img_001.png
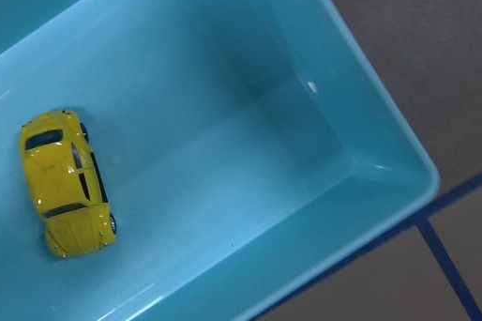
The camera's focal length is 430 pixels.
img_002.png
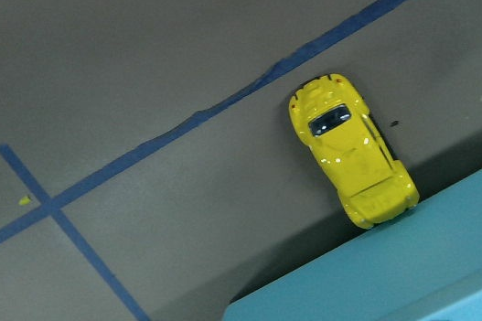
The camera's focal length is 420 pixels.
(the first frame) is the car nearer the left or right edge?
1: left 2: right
1
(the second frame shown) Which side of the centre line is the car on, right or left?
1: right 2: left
1
